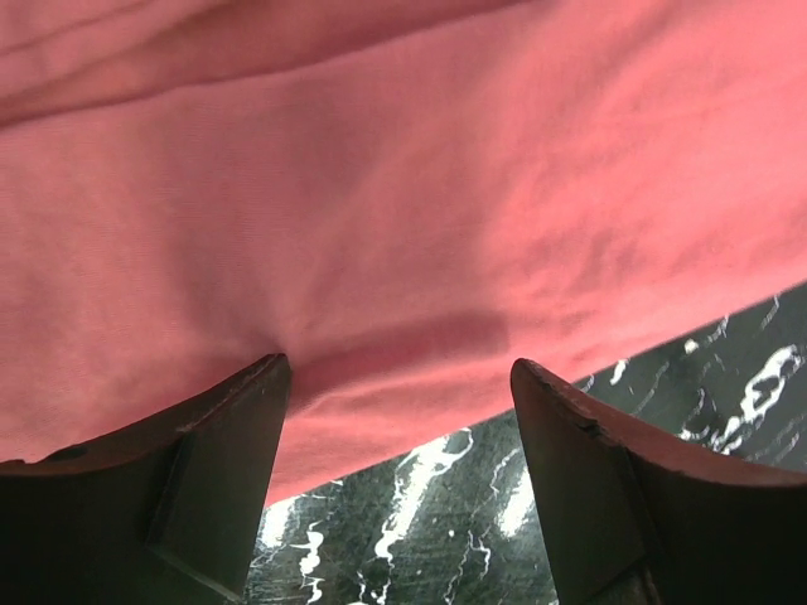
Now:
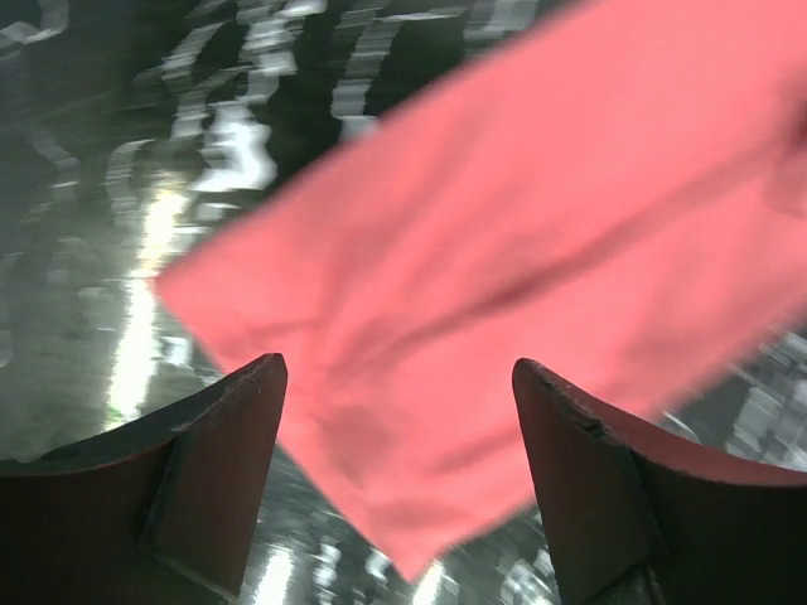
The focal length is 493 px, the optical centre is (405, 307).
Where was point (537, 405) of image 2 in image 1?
on the gripper
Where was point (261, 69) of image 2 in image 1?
out of view
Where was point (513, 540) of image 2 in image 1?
hidden
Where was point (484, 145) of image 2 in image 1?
out of view
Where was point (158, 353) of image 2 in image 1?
out of view
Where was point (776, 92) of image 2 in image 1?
out of view
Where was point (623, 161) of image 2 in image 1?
out of view
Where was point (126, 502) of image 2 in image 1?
on the gripper
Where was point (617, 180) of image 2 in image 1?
out of view
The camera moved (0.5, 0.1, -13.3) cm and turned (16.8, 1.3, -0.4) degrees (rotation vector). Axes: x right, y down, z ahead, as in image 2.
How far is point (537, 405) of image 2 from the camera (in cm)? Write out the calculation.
Same point in image 1: it moves with the camera, so can't triangulate
Depth by eye: about 12.8 cm
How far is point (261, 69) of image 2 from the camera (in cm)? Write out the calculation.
Same point in image 1: out of view, so can't triangulate
Depth by eye: about 22.6 cm
